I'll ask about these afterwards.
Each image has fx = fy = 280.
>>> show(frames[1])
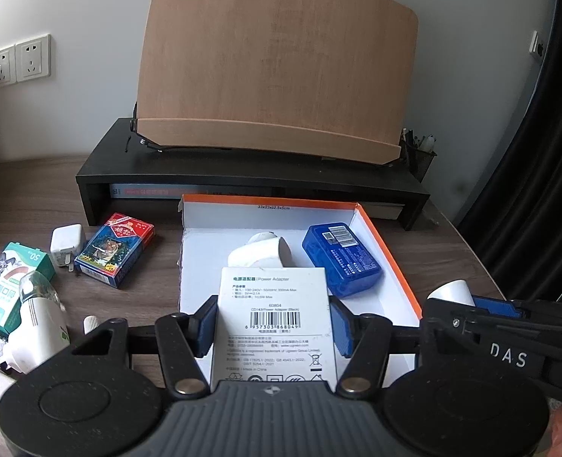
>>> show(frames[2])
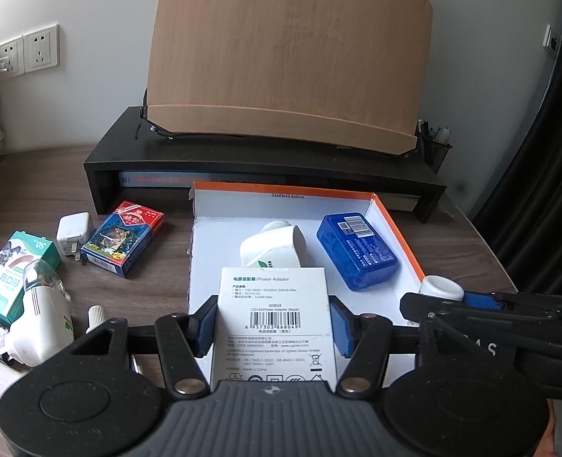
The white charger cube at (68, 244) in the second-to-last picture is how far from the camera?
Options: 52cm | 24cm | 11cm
24cm
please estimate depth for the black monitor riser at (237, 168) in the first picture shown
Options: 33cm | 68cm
33cm
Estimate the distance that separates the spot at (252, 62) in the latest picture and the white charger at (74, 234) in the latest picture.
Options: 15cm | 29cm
29cm
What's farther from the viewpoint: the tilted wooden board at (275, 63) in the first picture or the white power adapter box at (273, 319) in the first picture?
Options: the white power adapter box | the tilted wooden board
the tilted wooden board
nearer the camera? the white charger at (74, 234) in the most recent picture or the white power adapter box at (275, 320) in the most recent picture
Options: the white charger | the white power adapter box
the white power adapter box
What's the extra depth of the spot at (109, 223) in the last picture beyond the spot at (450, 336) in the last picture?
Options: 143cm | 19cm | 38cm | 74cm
19cm
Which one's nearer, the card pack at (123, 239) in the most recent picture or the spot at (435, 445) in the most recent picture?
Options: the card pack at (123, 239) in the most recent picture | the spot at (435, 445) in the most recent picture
the spot at (435, 445) in the most recent picture
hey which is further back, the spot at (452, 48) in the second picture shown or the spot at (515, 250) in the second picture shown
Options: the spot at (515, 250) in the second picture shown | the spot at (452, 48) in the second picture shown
the spot at (515, 250) in the second picture shown
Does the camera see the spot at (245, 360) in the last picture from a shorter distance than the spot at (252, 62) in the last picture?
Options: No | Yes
Yes
